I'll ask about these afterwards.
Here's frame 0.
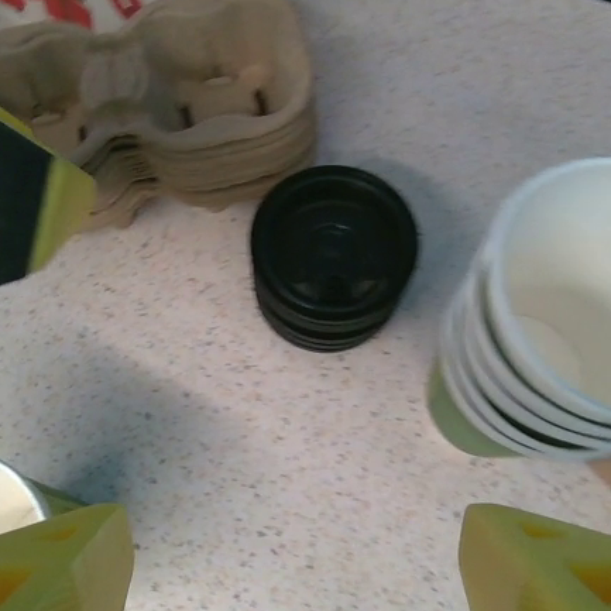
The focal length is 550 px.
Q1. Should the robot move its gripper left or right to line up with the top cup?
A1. Right

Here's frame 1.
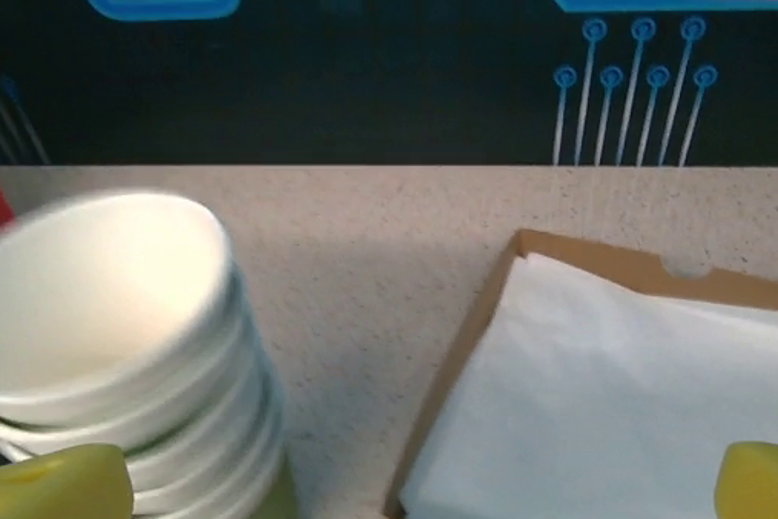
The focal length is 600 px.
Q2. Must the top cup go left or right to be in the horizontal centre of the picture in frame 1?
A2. Right

